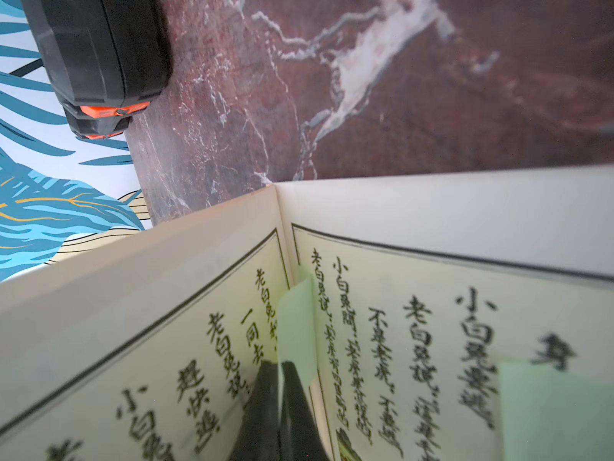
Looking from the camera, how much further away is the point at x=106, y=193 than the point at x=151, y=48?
0.331 m.
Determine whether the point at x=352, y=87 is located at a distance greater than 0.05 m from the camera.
Yes.
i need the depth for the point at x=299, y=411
0.070 m.
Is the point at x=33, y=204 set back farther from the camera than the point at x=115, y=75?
Yes.
